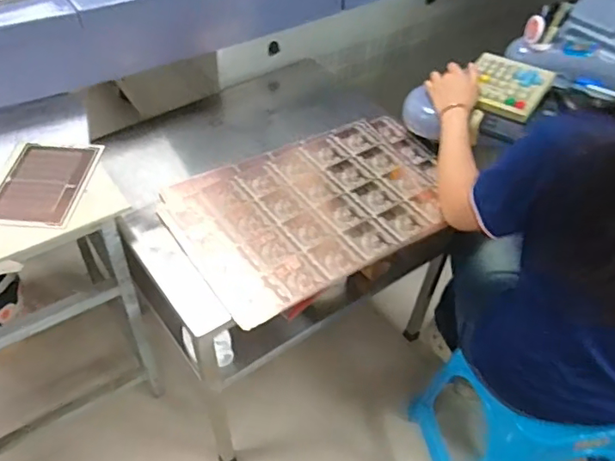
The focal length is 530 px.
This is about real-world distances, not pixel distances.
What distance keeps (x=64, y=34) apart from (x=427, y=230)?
79.2 cm

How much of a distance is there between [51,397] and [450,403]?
1.07 metres

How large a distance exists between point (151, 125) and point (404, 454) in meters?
1.03

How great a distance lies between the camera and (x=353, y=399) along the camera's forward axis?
1.42 meters

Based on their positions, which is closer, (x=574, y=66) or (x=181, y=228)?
(x=181, y=228)

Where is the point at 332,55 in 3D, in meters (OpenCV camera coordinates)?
(0.064, -0.471, 1.486)

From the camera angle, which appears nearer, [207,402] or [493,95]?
[493,95]

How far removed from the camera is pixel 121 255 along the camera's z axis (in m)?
1.01

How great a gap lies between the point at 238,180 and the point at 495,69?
58.4 centimetres

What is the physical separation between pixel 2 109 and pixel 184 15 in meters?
0.43

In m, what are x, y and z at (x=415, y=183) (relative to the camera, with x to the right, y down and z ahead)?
(0.218, -0.094, 1.119)

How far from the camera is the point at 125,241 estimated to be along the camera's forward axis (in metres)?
0.99

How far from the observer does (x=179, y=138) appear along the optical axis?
1.20 m

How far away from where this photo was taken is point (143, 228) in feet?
3.32

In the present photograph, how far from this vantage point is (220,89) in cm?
134.2

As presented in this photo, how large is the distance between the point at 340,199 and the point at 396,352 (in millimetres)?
669

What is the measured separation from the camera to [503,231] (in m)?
0.85

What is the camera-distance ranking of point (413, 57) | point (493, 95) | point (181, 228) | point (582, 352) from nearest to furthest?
1. point (582, 352)
2. point (181, 228)
3. point (493, 95)
4. point (413, 57)

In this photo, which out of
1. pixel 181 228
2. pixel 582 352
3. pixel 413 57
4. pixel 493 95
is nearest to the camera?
pixel 582 352

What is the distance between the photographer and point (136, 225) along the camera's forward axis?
1.01 m

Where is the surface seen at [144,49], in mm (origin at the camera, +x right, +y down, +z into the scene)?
(-355, -389, 1161)

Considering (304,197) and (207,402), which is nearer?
(304,197)

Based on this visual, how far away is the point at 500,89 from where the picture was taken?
1119 mm
